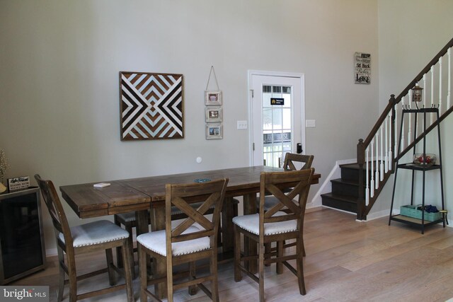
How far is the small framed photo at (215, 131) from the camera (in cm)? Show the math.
Edge pixels: (205, 131), (222, 131)
True size ≈ 21.9 cm
Apparent size = 222 - 205 = 17 px
Focal length ≈ 350 px
Distance = focal length × true size / apparent size = 350 × 21.9 / 17 = 450.9 cm
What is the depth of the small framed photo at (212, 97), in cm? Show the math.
Edge pixels: (204, 98), (222, 98)
True size ≈ 22.0 cm
Apparent size = 222 - 204 = 18 px
Distance = focal length × true size / apparent size = 350 × 22.0 / 18 = 427.8 cm
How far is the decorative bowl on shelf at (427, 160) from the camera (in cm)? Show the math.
Edge pixels: (413, 158), (436, 159)
True size ≈ 29.5 cm
Apparent size = √((436 - 413)² + (159 - 158)²) = 23 px
Distance = focal length × true size / apparent size = 350 × 29.5 / 23 = 448.9 cm
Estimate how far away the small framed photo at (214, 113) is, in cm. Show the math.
Edge pixels: (205, 114), (222, 114)
True size ≈ 21.7 cm
Apparent size = 222 - 205 = 17 px
Distance = focal length × true size / apparent size = 350 × 21.7 / 17 = 446.8 cm
